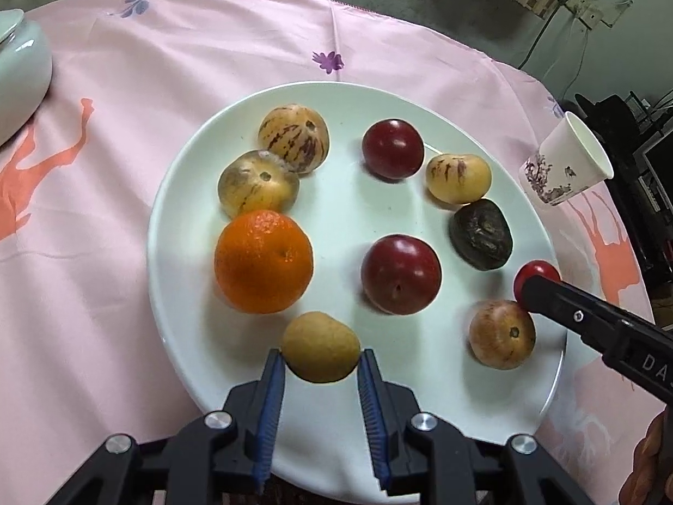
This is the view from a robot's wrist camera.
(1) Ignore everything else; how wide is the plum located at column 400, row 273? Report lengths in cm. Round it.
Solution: 4 centimeters
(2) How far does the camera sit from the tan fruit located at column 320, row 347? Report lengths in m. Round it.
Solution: 0.11 meters
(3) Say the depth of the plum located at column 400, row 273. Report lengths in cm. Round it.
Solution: 15 centimeters
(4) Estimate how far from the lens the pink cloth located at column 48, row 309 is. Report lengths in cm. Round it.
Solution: 13 centimeters
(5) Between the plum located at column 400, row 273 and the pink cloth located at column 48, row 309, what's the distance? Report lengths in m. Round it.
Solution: 0.18 meters
